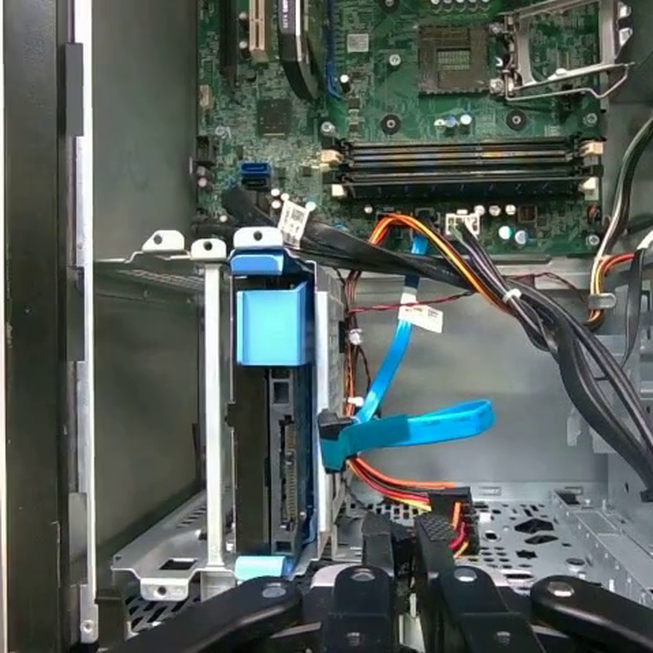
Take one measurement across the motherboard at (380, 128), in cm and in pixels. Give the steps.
Real size ≈ 24.3 cm
Endpoints: (199, 128), (601, 128)
Size in pixels = 601 − 199 = 402 px
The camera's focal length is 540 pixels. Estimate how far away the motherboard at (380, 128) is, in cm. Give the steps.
Depth = focal length × real size ÷ size in pixels = 540 × 24.3 ÷ 402 = 32.6 cm
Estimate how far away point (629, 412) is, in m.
0.221
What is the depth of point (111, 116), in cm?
22.7
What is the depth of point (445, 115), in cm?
32.4
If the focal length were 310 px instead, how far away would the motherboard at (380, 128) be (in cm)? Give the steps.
Depth = focal length × real size ÷ size in pixels = 310 × 24.3 ÷ 402 = 18.7 cm
